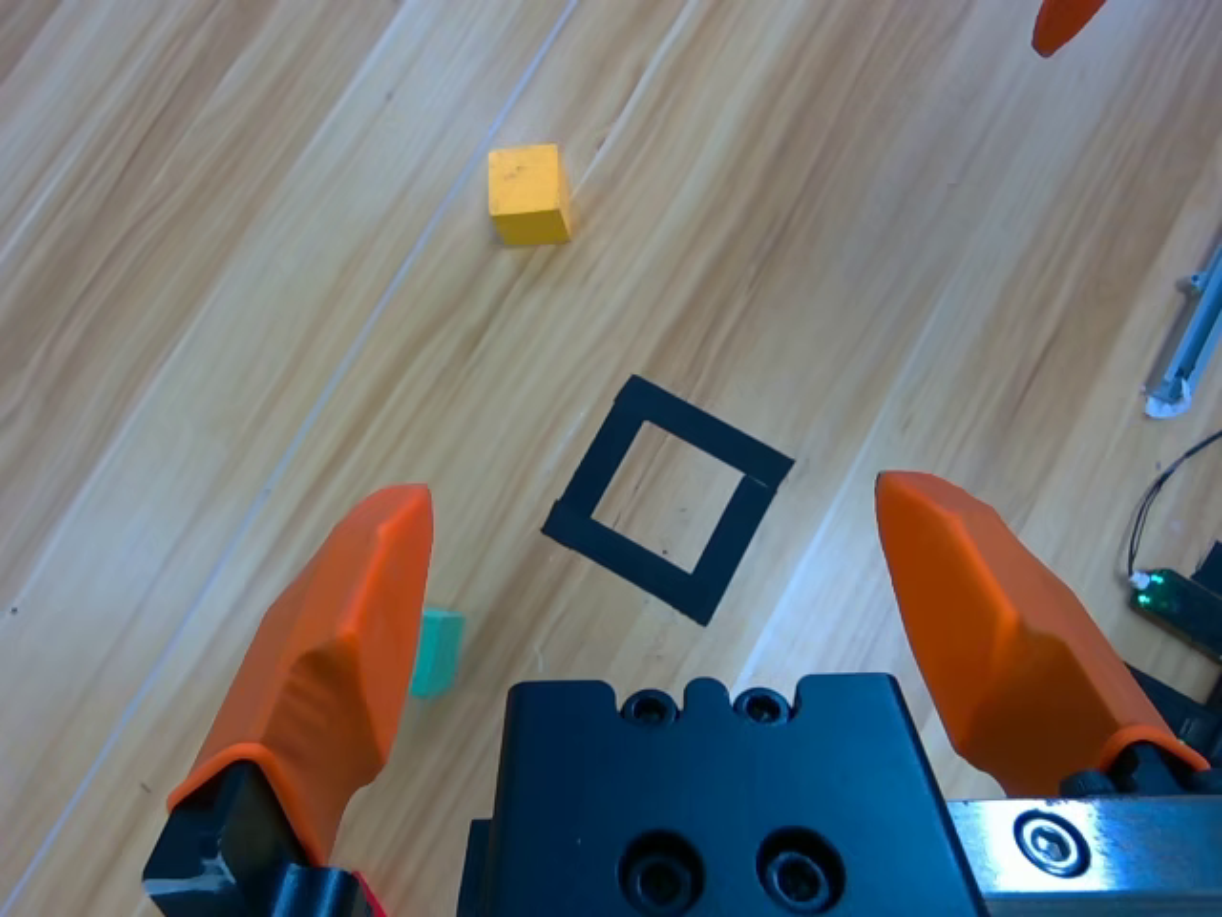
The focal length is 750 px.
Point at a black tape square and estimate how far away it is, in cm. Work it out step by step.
Pixel: (592, 461)
Opposite edges: (584, 453), (750, 544)
Apparent size = √((750 - 584)² + (544 - 453)²) = 189 px
Real size ≈ 10.3 cm
Distance = focal length · real size / apparent size = 750 · 10.3 / 189 = 40.9 cm
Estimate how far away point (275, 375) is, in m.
0.45
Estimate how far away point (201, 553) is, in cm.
43.5
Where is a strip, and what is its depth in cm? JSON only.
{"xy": [1196, 335], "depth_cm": 38.9}
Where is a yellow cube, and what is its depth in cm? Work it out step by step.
Pixel: (527, 195)
Opposite edges: (523, 146), (533, 244)
Apparent size = √((533 - 523)² + (244 - 146)²) = 99 px
Real size ≈ 5.4 cm
Distance = focal length · real size / apparent size = 750 · 5.4 / 99 = 40.9 cm
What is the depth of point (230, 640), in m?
0.42
